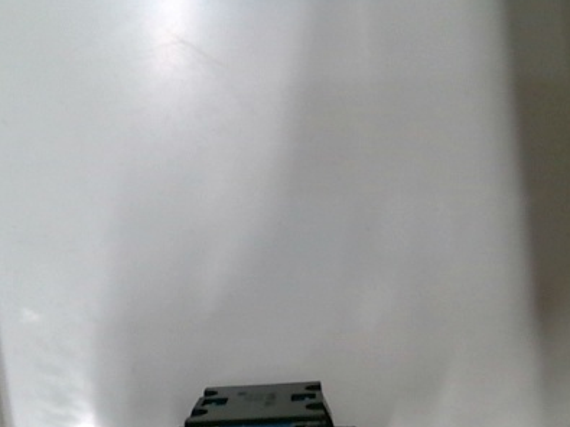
Depth of pixel (59,75) from the viewer?
A) 34cm
B) 17cm
Answer: B)
How far away does pixel (124,209) sit from the point where this was shot?
A) 32cm
B) 5cm
C) 17cm
D) 9cm
Answer: C)
Give the depth of pixel (523,139) relative to the camera.
A) 8cm
B) 37cm
C) 80cm
D) 17cm
Answer: D)
